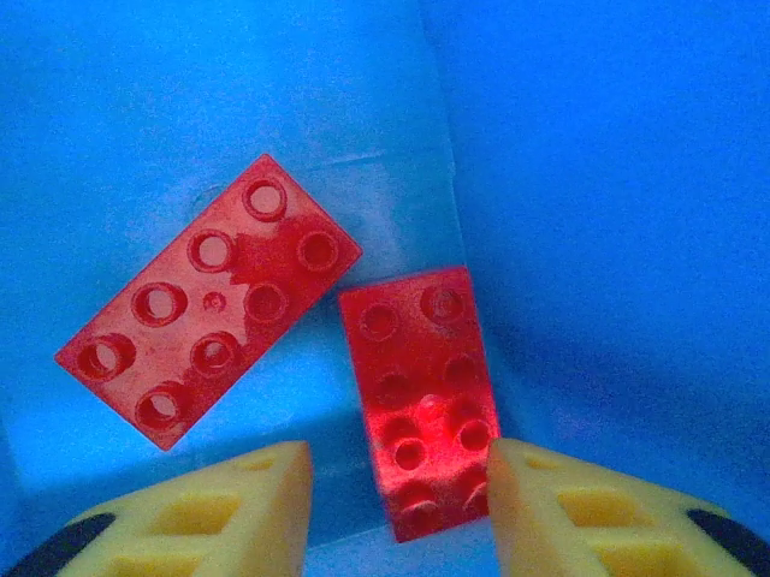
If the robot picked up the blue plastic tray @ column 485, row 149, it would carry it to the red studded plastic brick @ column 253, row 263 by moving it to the left in the frame.
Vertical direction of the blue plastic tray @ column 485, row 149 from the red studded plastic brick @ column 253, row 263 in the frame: up
